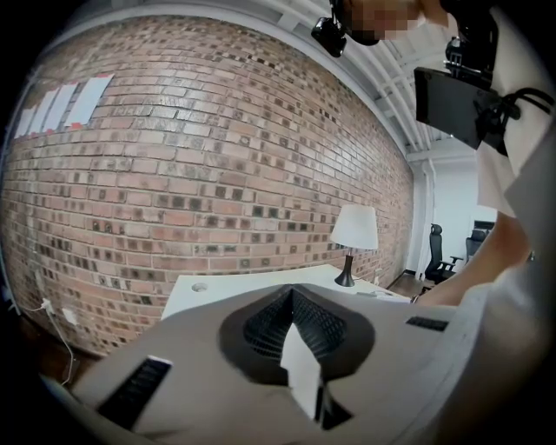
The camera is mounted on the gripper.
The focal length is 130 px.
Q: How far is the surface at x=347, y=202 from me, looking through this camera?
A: 0.867 m
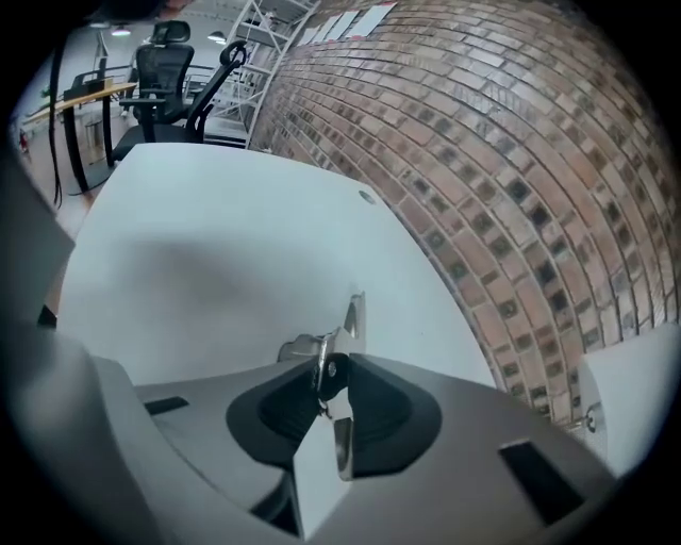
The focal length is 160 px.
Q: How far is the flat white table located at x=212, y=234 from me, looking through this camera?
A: 0.135 m
